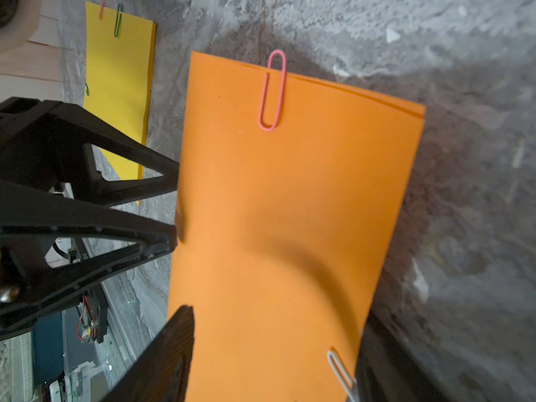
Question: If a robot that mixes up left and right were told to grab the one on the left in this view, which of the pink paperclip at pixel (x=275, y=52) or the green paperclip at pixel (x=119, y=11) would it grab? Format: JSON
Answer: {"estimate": "the pink paperclip"}

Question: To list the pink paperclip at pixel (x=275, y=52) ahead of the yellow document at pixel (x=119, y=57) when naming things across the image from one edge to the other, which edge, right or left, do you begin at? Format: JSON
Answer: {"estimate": "right"}

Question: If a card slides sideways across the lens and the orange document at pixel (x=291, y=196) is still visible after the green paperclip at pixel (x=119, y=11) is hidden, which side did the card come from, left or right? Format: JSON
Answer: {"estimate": "left"}

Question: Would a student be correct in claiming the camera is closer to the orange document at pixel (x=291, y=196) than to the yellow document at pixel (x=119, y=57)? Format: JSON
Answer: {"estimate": "yes"}

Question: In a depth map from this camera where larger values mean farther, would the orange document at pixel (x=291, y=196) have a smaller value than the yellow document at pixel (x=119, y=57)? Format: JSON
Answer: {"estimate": "yes"}

